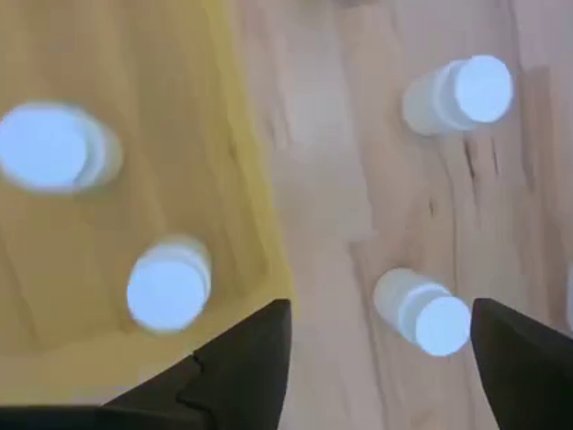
If I wanted my jaws lined up with the white bottle located at (429,316), how far would I slide sideways? Answer in a sentence. Answer: The left/right gap between the gripper fingers and the white bottle located at (429,316) measures 3.9 centimetres right.
In this image, is the cap located at (484,83) less than 43 centimetres from the tips of the fingers? Answer: Yep.
How much approach distance remains between the fingertips and the white bottle located at (429,316)? Answer in a sentence. Answer: Measured along the approach axis, the fingertips are short of the white bottle located at (429,316) by 12.7 centimetres.
